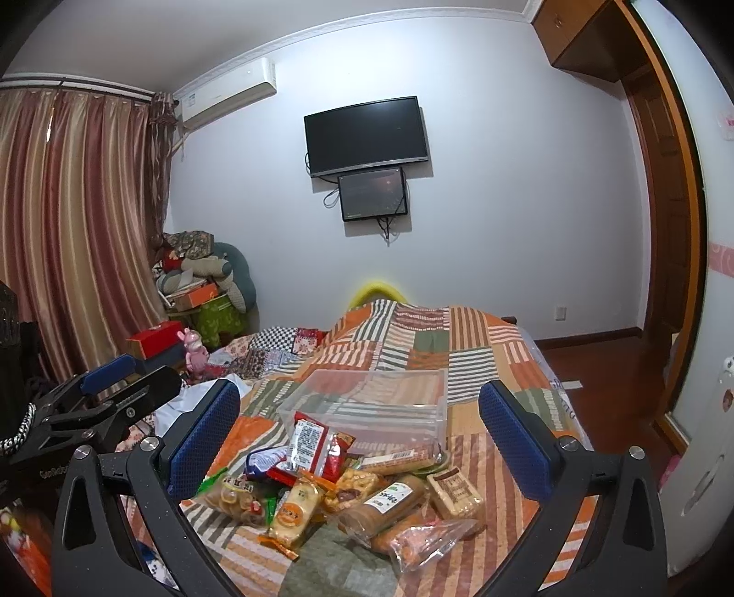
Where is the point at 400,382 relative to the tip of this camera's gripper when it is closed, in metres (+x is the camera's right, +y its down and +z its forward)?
(0.077, 0.108, 0.386)

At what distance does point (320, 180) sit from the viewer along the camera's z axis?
5.513 ft

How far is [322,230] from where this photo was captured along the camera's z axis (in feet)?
5.82

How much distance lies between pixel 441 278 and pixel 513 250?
1.641ft

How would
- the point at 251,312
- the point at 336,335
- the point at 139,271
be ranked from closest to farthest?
the point at 336,335, the point at 139,271, the point at 251,312

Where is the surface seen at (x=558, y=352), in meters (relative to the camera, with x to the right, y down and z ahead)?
(1.355, 0.322, 1.570)

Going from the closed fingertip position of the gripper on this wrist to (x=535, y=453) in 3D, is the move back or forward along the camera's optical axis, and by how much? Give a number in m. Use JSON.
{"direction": "back", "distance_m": 0.067}

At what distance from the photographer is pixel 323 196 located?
1.71 metres

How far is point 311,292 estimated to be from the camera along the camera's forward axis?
6.253 ft

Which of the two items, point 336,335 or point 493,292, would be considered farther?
point 493,292

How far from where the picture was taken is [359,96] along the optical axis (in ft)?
4.80

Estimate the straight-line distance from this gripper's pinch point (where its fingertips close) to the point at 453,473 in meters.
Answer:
0.22

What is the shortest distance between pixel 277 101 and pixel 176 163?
41.73 inches

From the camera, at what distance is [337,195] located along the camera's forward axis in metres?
1.69

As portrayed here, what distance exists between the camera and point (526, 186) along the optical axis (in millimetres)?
1412

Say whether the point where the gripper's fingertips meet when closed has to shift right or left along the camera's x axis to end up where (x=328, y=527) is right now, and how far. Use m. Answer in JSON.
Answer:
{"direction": "left", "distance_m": 0.035}

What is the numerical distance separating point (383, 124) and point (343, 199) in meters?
0.53

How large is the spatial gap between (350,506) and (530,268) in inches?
69.23

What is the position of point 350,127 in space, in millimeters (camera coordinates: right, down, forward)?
(-50, -1072, 1473)

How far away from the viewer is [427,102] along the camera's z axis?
139.2 cm

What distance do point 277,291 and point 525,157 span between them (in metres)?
1.90

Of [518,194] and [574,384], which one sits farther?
[518,194]

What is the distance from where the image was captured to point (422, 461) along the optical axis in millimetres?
299

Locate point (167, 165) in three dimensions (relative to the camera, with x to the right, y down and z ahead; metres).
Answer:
(-1.620, -1.188, 1.782)

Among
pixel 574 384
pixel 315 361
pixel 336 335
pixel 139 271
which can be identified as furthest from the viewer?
pixel 139 271

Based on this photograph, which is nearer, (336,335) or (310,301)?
(336,335)

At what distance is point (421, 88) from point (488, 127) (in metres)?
0.49
